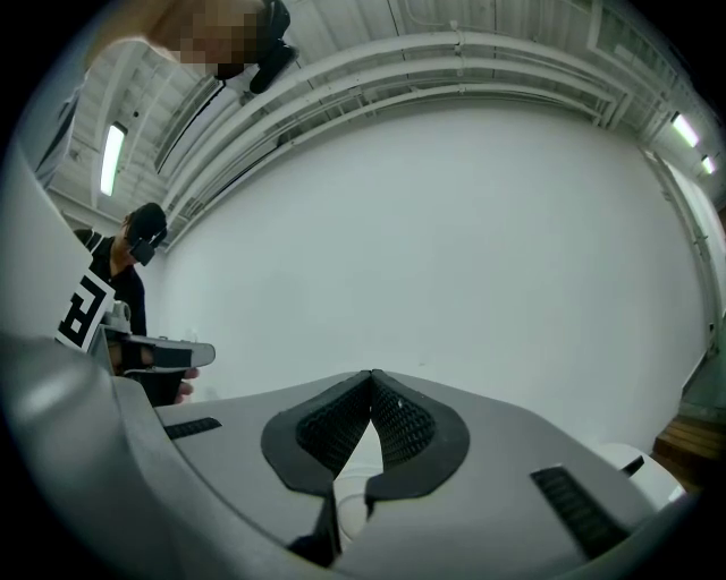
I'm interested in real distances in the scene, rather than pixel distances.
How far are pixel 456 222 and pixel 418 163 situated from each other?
37.7 cm

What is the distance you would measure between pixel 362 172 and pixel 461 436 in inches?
38.51

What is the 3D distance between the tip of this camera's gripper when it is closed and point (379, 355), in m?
0.482

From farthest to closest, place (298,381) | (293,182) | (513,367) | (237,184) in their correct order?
(237,184), (293,182), (298,381), (513,367)

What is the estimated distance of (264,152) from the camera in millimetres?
1070

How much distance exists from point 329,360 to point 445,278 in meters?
0.508

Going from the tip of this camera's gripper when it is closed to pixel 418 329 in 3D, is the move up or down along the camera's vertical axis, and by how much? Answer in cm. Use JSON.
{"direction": "down", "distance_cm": 8.1}

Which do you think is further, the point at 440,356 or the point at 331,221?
the point at 331,221

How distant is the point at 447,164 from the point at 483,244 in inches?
16.69

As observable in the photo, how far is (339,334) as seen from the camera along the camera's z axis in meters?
0.619

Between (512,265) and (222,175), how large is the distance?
2168 millimetres

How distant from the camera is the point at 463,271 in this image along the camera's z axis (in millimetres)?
518

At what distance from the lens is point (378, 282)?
2.012 ft

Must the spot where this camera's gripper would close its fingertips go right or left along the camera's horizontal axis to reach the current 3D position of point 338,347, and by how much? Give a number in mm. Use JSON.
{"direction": "left", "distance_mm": 96}

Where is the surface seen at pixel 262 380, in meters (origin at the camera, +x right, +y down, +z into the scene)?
(-0.506, 0.453, 0.703)

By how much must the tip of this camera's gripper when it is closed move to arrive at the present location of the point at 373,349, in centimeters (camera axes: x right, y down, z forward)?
(3.2, 15.9, 45.7)

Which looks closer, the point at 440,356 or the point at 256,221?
the point at 440,356

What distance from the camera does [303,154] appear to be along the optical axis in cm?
103.3

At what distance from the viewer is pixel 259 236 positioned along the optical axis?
3.115 ft

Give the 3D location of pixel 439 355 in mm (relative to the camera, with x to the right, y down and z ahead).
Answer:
(226, 210, 488)

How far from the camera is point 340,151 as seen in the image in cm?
89.3

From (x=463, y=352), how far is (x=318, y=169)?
46.75 inches

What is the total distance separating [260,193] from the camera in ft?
3.593

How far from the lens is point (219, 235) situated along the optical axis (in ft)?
3.913

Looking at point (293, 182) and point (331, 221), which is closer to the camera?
point (331, 221)

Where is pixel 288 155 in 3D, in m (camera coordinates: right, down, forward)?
(-0.627, -1.062, 1.113)

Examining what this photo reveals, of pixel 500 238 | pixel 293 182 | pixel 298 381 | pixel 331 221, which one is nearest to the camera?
pixel 500 238
